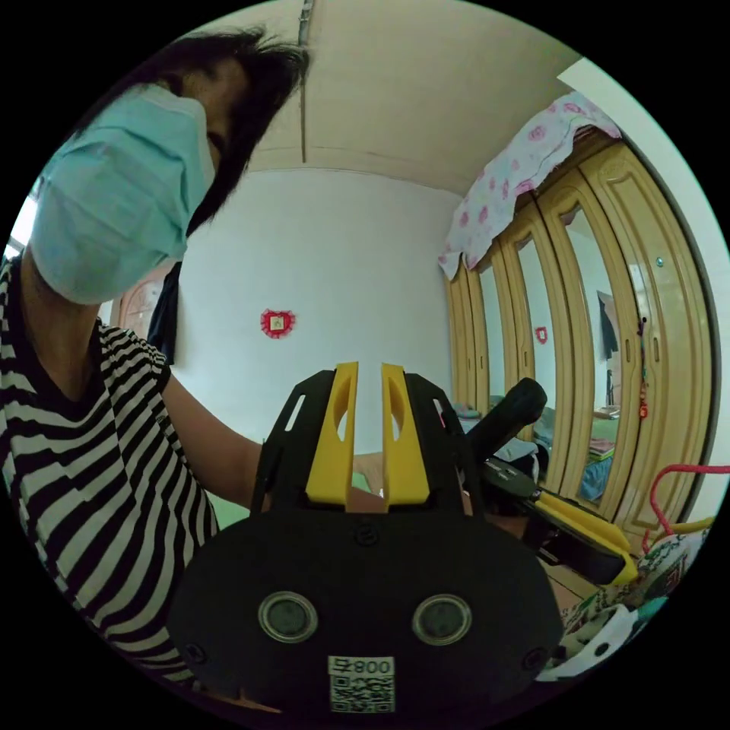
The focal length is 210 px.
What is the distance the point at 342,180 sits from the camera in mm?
1804

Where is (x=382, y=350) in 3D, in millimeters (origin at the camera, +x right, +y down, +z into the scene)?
(137, -199, 1888)

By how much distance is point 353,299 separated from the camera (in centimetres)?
183.8

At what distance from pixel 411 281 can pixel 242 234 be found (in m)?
1.73

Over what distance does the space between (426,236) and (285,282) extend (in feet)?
5.06

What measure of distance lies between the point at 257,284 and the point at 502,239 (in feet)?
6.80

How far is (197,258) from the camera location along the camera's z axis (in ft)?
5.04

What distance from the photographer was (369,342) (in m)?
1.86

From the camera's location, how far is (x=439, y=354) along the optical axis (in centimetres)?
201.0

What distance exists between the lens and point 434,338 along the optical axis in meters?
2.00

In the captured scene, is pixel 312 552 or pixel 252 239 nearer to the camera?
pixel 312 552

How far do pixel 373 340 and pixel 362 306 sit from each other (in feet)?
1.06

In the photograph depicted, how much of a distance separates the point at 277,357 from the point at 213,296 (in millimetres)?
872

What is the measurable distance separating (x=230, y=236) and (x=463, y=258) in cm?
227.1

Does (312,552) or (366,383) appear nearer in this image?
(312,552)

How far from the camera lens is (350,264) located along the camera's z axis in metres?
1.83

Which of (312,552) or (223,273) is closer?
(312,552)

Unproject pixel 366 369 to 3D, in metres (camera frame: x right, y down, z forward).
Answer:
(-0.004, -0.023, 1.857)

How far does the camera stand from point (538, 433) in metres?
1.09

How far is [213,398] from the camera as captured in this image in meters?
1.60

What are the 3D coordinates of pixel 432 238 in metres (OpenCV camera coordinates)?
(0.706, -1.457, 2.004)
